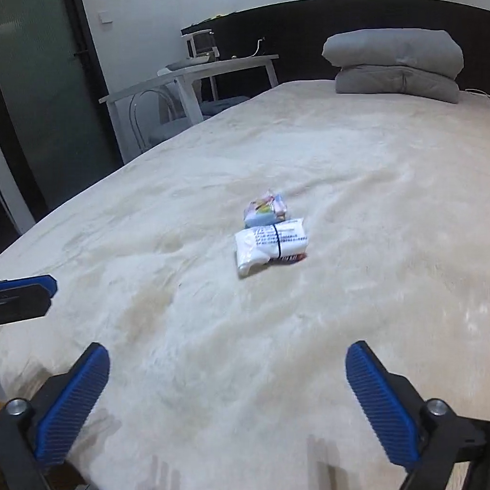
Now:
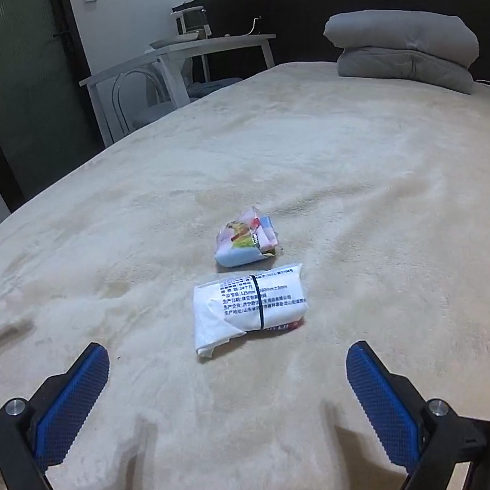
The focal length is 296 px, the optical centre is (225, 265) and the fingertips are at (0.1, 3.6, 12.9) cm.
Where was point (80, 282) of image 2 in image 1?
[142, 244]
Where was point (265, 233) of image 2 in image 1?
[278, 204]
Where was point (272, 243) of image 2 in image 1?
[283, 210]
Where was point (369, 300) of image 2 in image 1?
[350, 242]
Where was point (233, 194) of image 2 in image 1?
[253, 185]
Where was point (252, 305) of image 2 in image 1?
[273, 239]
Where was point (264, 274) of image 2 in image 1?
[280, 223]
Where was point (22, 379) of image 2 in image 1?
[99, 307]
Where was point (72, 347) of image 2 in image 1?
[143, 281]
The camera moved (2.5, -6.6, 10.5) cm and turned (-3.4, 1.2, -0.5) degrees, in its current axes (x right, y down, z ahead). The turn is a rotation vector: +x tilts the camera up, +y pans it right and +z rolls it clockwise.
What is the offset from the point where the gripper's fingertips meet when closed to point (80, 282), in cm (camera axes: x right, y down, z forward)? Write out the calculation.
Same point in image 1: (142, 244)
Lens distortion: significant, but it mostly cancels in the depth
With the camera's turn undone = (142, 244) rotated by (3.4, -1.2, 0.5) degrees = (135, 225)
Parallax in y = 225 - 282 = -57 px
Pixels from centre = 225 - 265 = -40 px
Depth = (focal length * move down - pixels from centre * move ahead) / parallax = (296 * (-6.6) - (-40) * 10.5) / (-57) = (-1953.6 - (-420)) / (-57) = -1533.6 / (-57) = 26.9 cm
Right of the camera: about -14.4 cm
Down from the camera: about 1.7 cm
Offset = (right, down, depth) - fingertips = (-14.4, 1.7, 26.9) - (0.1, 3.6, 12.9) = (-14.5, -1.9, 14.0) cm
Would closing now pinch that exact spot? no
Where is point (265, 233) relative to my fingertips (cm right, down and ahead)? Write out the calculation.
Same point in image 1: (278, 204)
Lens distortion: small
With the camera's turn undone = (278, 204) rotated by (3.4, -1.2, 0.5) degrees = (273, 186)
Parallax in y = 186 - 233 = -47 px
Pixels from centre = 186 - 265 = -79 px
Depth = (focal length * move down - pixels from centre * move ahead) / parallax = (296 * (-6.6) - (-79) * 10.5) / (-47) = (-1953.6 - (-829.5)) / (-47) = -1124.1 / (-47) = 23.9 cm
Right of the camera = (x - centre x) * depth / focal length = (265 - 225) * 23.9 / 296 = 3.2 cm
Down from the camera = (y - centre y) * depth / focal length = (233 - 265) * 23.9 / 296 = -2.6 cm
Offset = (right, down, depth) - fingertips = (3.2, -2.6, 23.9) - (0.1, 3.6, 12.9) = (3.1, -6.2, 11.0) cm
Would closing now pinch that exact spot? no
